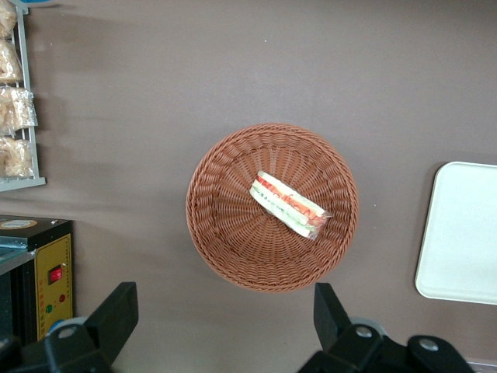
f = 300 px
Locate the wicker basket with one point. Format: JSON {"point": [224, 232]}
